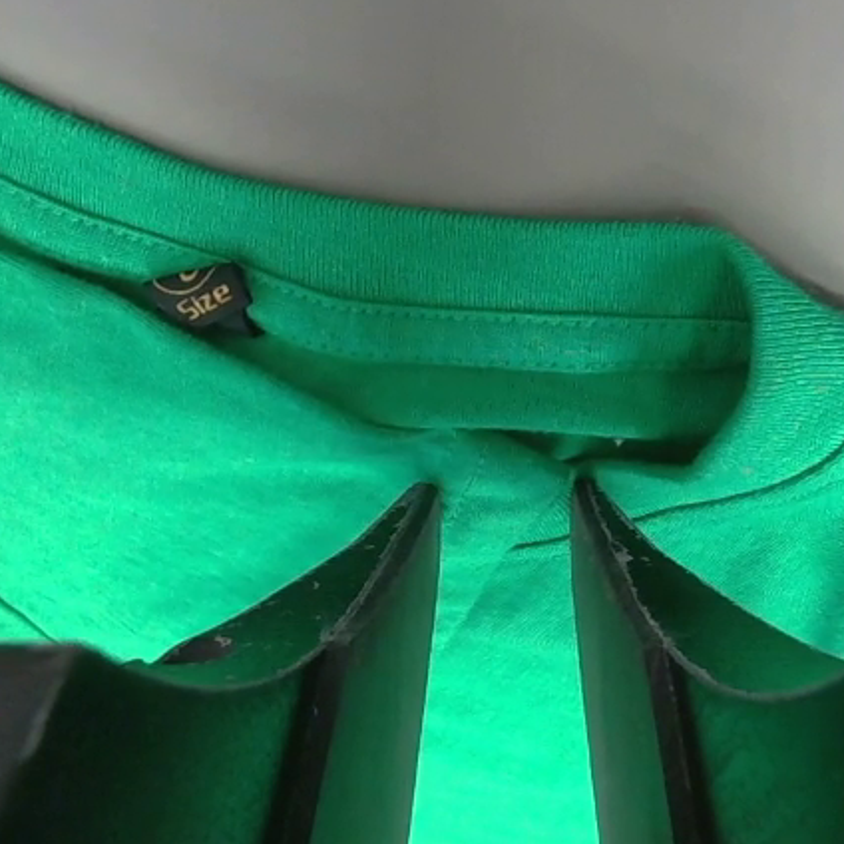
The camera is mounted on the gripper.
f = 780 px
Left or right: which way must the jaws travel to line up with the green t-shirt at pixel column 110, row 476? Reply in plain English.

For alignment with the green t-shirt at pixel column 110, row 476, the direction of travel is left.

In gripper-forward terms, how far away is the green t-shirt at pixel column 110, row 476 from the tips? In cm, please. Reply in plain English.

Looking down the gripper's axis, the fingertips are behind the green t-shirt at pixel column 110, row 476 by 1.1 centimetres.

